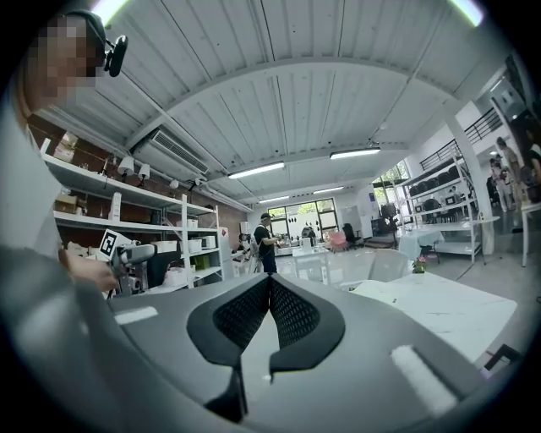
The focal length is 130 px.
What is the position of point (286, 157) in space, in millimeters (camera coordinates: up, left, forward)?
(1216, -356, 2813)

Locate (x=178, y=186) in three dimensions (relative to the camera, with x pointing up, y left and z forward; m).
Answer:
(0.550, 2.141, 2.557)

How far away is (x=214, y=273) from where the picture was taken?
8.685 ft

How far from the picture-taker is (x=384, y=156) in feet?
9.724

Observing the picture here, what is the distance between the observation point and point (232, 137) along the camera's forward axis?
2.068 m

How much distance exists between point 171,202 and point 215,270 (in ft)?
5.076

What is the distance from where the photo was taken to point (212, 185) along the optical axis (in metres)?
3.800

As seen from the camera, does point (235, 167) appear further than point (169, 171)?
Yes

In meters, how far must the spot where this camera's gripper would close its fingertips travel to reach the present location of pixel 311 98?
2.218

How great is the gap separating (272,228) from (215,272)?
333.2 cm

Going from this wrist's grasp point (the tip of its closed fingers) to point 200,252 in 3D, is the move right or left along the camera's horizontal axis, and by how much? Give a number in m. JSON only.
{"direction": "left", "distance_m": 1.244}

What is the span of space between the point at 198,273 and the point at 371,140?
4733 millimetres

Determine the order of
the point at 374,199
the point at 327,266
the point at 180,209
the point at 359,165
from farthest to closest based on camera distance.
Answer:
the point at 374,199 > the point at 359,165 > the point at 180,209 > the point at 327,266

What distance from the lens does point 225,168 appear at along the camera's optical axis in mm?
2739

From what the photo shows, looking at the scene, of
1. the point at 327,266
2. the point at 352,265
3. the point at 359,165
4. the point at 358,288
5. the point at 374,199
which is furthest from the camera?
the point at 374,199

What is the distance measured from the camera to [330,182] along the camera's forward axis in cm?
442.4

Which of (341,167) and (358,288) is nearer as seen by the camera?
(358,288)

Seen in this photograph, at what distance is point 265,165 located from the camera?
8.258 ft

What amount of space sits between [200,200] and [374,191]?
7.633m

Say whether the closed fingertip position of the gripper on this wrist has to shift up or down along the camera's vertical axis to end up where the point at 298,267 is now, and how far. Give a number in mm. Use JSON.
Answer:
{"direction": "down", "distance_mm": 964}

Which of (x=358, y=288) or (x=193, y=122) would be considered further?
(x=193, y=122)

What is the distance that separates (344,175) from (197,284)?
18.566ft

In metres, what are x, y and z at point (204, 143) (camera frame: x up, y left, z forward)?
(1.246, 1.244, 2.055)

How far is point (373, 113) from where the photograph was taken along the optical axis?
5.213 ft

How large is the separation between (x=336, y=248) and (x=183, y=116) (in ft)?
20.595

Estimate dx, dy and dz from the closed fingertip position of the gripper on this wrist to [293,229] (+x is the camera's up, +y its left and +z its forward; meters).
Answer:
(-0.809, -1.021, 5.407)

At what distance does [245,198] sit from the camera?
4811mm
